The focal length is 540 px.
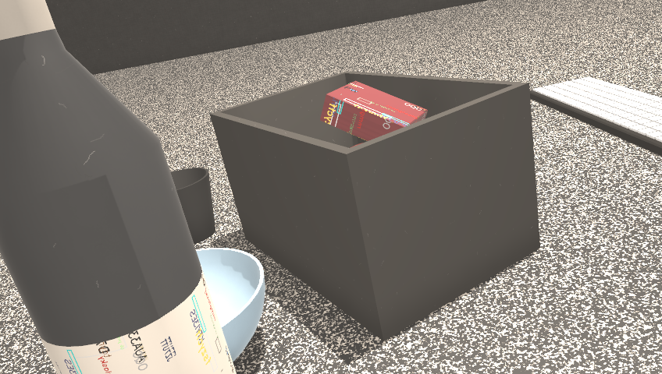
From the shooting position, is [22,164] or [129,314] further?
[129,314]

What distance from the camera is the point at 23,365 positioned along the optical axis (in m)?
0.537

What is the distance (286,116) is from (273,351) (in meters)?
0.317

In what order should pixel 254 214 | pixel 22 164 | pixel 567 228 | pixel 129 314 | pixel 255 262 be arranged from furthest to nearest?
pixel 254 214 > pixel 567 228 > pixel 255 262 > pixel 129 314 > pixel 22 164

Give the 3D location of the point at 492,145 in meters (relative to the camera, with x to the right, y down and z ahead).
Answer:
(0.142, -0.037, 0.479)

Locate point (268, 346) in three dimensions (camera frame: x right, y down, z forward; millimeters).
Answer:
(-56, 143, 486)

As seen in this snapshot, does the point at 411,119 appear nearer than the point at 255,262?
No

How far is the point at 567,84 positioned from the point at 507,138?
0.625 meters

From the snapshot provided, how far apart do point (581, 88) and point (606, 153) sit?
0.966 ft

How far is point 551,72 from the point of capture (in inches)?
47.22

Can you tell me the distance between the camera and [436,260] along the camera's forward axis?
1.553ft

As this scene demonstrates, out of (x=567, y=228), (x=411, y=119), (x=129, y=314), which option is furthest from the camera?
(x=567, y=228)

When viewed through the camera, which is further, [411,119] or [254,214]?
[254,214]

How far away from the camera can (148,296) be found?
0.857 ft

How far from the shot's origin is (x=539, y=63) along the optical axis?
1.308 metres

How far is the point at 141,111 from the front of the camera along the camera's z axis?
5.987 feet

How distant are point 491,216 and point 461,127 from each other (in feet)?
0.317

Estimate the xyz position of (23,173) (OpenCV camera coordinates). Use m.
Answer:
(-0.131, -0.006, 0.231)

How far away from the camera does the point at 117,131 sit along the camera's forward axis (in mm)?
251

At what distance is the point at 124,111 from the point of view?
26.3 centimetres

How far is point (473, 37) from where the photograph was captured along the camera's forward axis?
6.175ft

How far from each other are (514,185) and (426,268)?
0.119m

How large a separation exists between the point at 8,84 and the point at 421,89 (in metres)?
0.441
